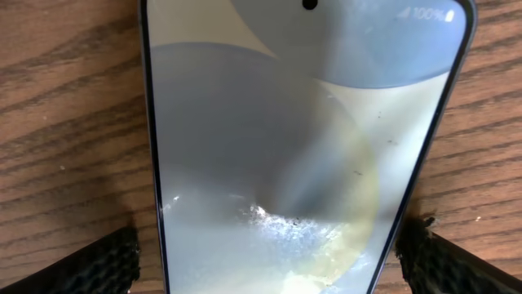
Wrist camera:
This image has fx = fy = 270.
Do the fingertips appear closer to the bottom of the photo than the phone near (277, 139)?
Yes.
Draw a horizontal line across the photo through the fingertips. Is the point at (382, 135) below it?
No.
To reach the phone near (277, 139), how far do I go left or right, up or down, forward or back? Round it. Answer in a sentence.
The end effector reaches the phone near (277, 139) with its fingertips after moving 1 cm to the right, 4 cm up and 0 cm back.
